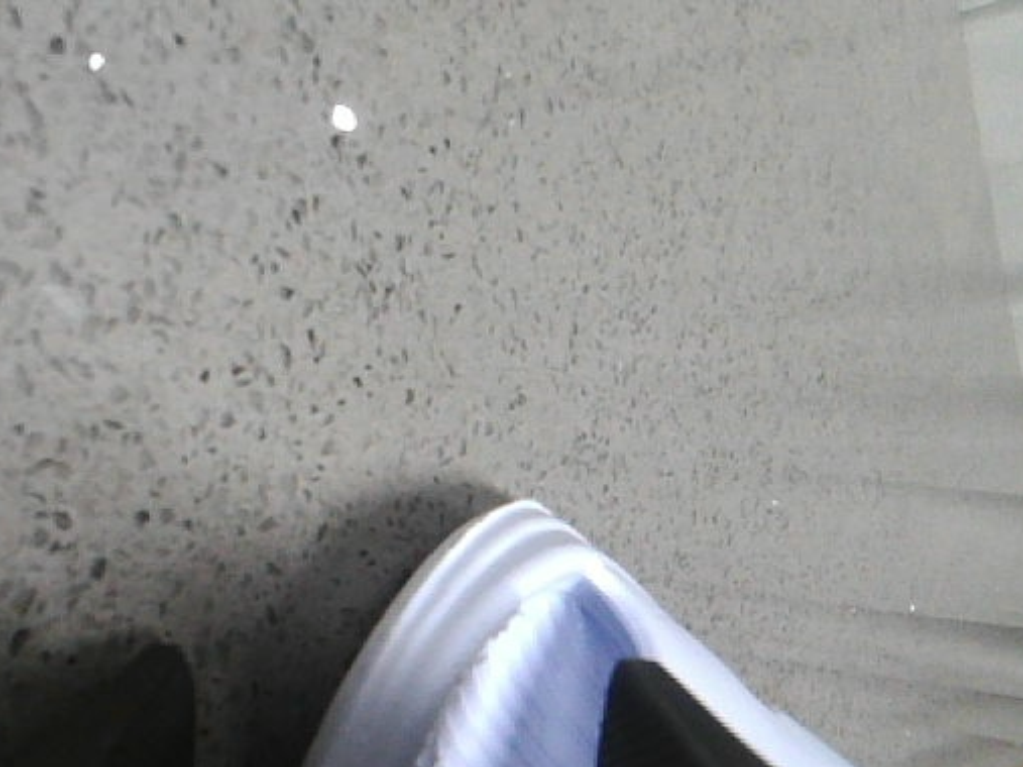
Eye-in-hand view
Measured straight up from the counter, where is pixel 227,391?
~0.0 centimetres
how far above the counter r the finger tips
~2.8 centimetres
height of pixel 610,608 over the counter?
~2.7 centimetres
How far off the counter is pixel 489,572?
~2.5 centimetres
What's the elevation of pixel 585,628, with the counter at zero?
~2.2 centimetres
